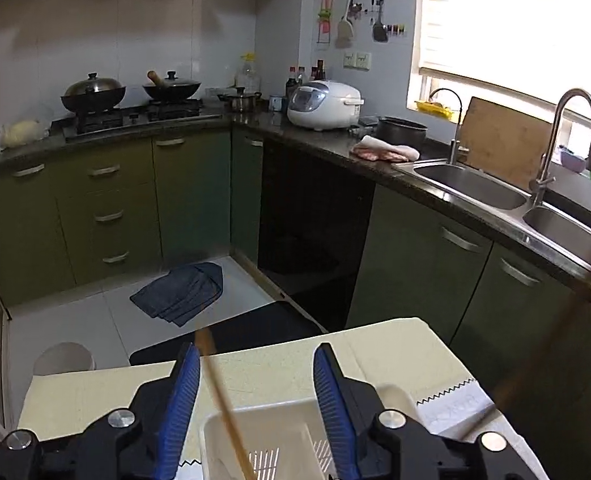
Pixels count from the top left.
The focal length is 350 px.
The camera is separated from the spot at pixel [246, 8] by 1.90 metres.
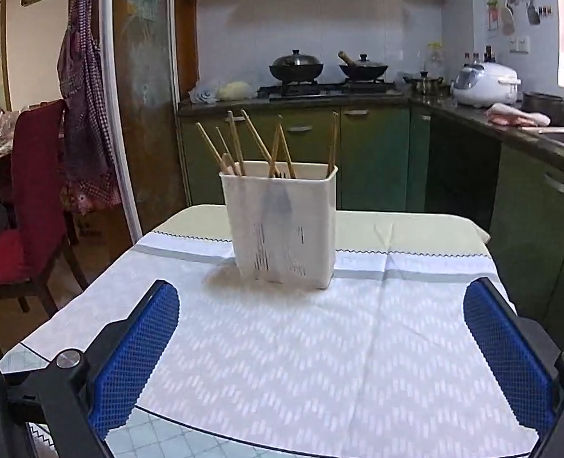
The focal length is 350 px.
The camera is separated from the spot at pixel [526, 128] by 0.95 metres.
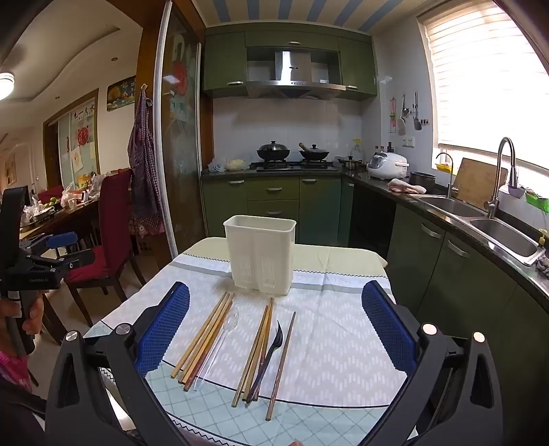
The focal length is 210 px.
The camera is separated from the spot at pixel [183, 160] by 1.45 metres.
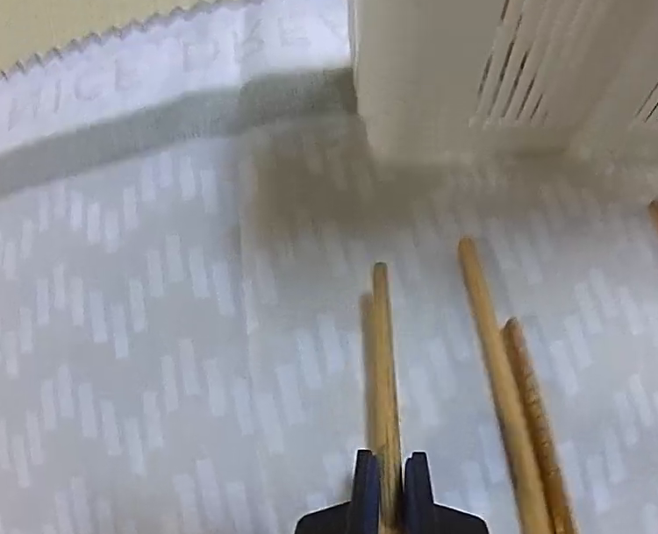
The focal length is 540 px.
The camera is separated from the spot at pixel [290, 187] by 0.17 metres.
